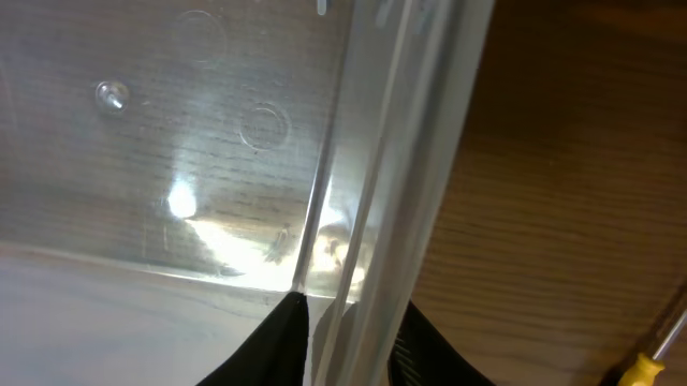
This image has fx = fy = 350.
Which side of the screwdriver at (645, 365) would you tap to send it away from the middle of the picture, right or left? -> left
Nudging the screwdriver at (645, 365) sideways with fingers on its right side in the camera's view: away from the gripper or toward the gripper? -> toward the gripper
